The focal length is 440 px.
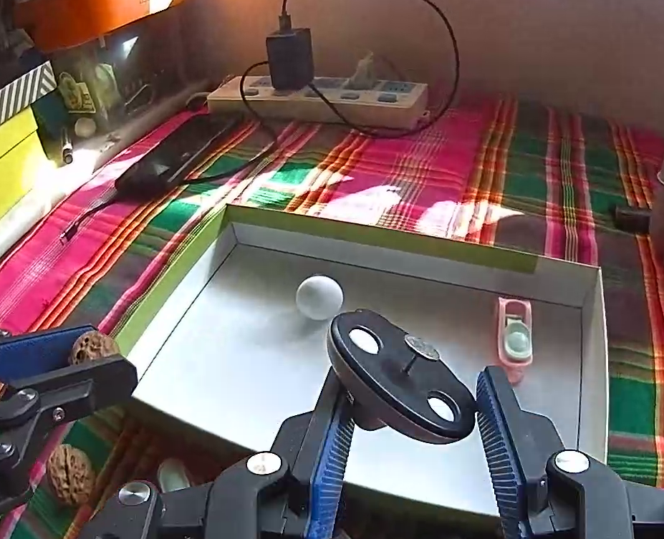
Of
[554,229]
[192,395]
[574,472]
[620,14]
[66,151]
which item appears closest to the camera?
[574,472]

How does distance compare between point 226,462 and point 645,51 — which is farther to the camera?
point 645,51

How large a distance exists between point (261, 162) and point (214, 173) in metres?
0.046

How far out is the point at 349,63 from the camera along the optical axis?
0.530m

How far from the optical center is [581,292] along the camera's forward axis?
227 millimetres

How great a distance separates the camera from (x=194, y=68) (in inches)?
24.65

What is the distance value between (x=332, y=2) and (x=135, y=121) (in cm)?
30.8

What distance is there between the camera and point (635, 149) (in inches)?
14.76

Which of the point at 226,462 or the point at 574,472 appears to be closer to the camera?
the point at 574,472

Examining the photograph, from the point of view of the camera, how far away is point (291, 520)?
7.1cm

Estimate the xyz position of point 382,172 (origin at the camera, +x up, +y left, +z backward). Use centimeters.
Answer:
(8.4, -4.2, -37.1)

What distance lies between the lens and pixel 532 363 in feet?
0.706

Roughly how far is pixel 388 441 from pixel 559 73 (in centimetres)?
44.3

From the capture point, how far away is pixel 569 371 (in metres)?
0.207

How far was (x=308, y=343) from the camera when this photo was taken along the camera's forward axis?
0.806 feet

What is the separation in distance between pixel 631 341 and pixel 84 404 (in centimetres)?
27.6

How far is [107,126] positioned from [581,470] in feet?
2.089

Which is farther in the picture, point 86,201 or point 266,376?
point 86,201

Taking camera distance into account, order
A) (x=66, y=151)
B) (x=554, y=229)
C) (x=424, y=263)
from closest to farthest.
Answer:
(x=424, y=263) < (x=554, y=229) < (x=66, y=151)

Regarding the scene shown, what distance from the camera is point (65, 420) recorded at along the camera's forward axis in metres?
0.127

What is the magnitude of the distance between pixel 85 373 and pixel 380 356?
109 mm

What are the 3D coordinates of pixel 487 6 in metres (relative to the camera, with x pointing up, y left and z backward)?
(0.297, -0.161, -0.408)

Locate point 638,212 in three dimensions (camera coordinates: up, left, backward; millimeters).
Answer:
(46, -239, -285)
